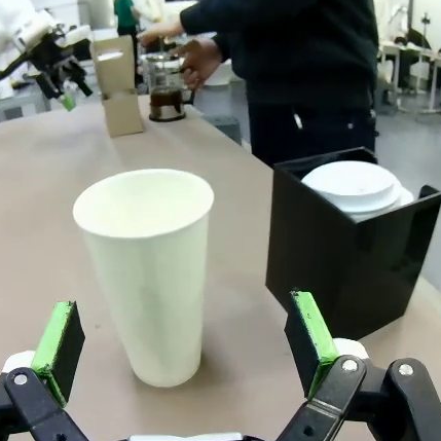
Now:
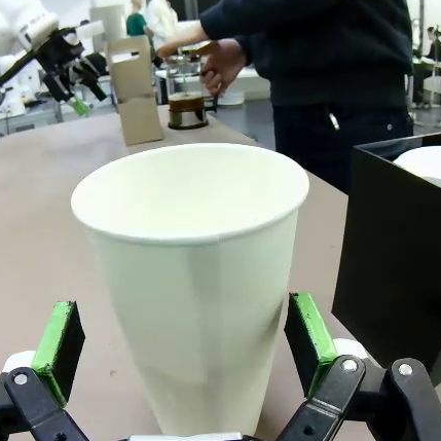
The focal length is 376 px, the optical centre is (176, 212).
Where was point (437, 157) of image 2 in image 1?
[340, 173]
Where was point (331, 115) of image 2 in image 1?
[296, 116]
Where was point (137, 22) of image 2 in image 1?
[124, 2]
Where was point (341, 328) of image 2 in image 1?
[273, 297]
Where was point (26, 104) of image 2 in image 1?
[14, 86]
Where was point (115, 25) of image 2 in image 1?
[103, 4]
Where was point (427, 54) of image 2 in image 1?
[414, 41]
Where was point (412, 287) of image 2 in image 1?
[313, 270]
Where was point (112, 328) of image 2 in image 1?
[96, 296]
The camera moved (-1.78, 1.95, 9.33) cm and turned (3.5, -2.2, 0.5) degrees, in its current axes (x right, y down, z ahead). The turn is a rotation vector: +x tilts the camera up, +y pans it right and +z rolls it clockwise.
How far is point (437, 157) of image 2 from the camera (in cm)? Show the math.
Match in image 1: (340, 173)
Lens distortion: too large to triangulate
Depth ~ 19.6 cm
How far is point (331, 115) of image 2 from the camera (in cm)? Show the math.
Match in image 1: (296, 116)
Lens distortion: too large to triangulate
Depth ~ 63.1 cm
